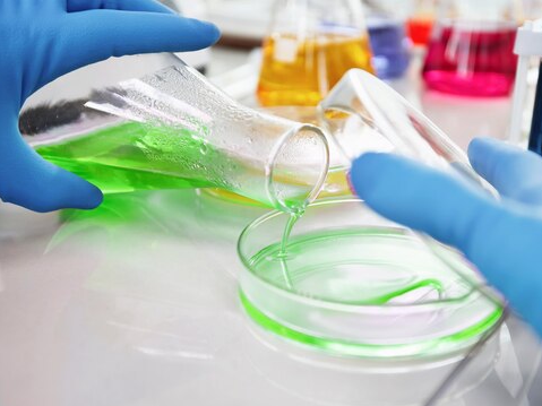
Prompt: Camera distance of the magenta liquid container at pixel 472,58? Reply in plain English.
Response: About 0.738 meters from the camera.

